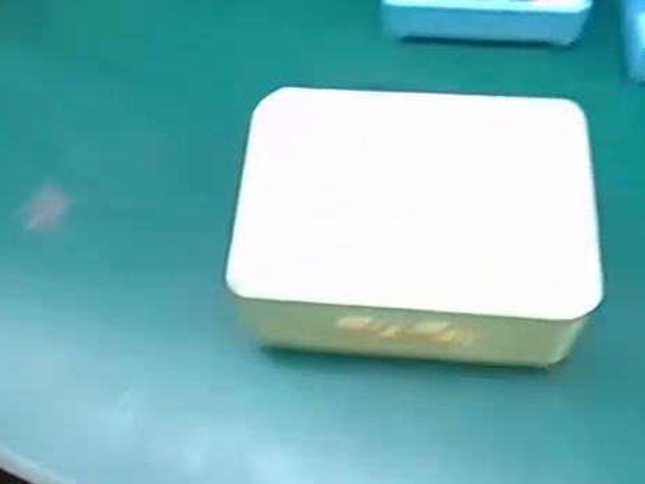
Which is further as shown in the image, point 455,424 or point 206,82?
point 206,82

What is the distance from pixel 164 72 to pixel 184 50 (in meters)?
0.020

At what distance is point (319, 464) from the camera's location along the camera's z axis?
36.0cm

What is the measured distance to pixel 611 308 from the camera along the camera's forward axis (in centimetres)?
39.1

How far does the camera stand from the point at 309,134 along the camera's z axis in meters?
0.389

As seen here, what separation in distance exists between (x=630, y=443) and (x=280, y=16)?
0.324m

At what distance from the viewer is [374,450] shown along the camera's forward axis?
1.183 ft

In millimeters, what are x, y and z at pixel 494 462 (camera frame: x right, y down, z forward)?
(68, 88, 357)

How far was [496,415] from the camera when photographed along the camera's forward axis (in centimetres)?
36.6

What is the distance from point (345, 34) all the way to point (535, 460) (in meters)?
0.295

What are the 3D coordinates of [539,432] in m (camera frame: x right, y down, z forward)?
(0.087, 0.077, 0.364)

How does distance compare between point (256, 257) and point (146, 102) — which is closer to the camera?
point (256, 257)

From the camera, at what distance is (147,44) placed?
52.9cm

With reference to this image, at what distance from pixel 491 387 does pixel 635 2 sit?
220 millimetres

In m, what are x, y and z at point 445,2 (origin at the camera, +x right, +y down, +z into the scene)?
(0.063, -0.126, 0.459)

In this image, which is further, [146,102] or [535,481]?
[146,102]

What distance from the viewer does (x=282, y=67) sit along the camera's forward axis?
537 mm

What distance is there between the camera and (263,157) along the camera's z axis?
380 mm

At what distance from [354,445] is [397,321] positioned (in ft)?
0.179

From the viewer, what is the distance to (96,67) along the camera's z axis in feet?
1.701

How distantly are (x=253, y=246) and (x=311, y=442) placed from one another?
0.085 m
